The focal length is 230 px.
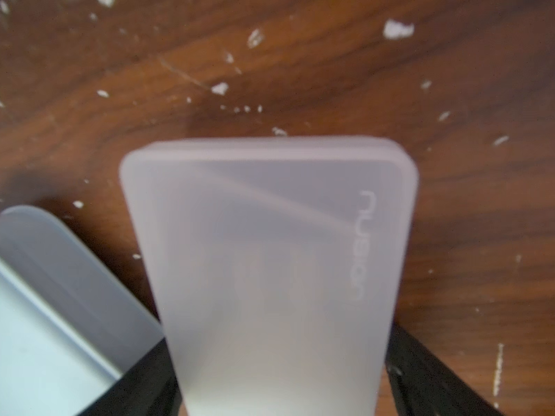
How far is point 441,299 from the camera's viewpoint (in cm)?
8.8

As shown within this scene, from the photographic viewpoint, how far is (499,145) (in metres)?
0.07

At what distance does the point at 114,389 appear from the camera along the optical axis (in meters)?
0.07

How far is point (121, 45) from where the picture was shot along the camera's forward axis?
0.07m

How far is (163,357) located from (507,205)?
122 millimetres

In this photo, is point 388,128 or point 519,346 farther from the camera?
point 519,346

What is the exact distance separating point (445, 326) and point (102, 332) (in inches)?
5.09

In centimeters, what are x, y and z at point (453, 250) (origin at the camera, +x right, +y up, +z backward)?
(6.0, -1.4, -8.1)

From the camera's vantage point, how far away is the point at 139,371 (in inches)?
2.98

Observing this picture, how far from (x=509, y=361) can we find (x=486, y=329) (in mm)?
20

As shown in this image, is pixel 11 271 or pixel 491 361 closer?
pixel 11 271

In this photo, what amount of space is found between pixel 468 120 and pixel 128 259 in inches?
5.19

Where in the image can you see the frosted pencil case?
(270,234)

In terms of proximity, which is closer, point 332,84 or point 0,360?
point 332,84

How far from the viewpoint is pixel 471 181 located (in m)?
0.07

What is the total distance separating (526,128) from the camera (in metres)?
0.07

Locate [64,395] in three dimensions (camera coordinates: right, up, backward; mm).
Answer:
(-88, -72, -95)

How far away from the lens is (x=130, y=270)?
10.3cm
